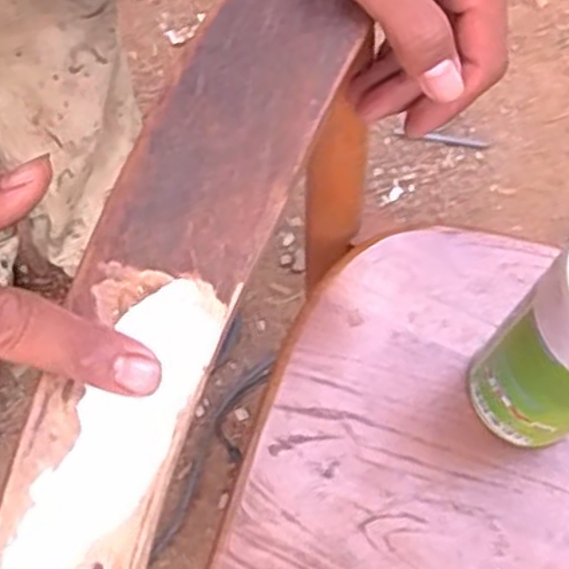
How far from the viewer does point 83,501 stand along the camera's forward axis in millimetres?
248

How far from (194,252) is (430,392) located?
0.848 ft

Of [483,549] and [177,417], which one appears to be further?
[483,549]

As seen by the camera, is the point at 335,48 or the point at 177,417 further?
the point at 335,48

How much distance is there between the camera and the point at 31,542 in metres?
0.244

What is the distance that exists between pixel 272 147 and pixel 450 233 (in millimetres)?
270

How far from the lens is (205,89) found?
0.981 ft

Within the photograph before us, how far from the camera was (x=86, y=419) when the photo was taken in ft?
0.840

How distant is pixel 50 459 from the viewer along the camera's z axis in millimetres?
253

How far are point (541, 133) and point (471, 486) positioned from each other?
29.77 inches

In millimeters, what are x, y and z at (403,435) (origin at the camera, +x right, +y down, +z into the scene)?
(67, 83, 488)

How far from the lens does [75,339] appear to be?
24.9 cm

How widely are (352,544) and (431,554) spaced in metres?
0.043

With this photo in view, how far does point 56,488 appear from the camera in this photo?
0.250m

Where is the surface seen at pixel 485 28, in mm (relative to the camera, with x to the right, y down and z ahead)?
(79, -100, 318)

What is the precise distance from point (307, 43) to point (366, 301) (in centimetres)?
23.4

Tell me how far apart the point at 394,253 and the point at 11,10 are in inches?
13.49

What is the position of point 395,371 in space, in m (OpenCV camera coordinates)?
(0.065, 0.049, 0.498)

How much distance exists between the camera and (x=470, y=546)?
470mm

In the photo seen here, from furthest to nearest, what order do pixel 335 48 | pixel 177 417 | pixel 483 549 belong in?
pixel 483 549 > pixel 335 48 > pixel 177 417

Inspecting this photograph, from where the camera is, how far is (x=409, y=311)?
1.683 ft

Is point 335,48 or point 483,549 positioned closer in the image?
point 335,48

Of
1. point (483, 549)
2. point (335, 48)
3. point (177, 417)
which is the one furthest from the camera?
point (483, 549)
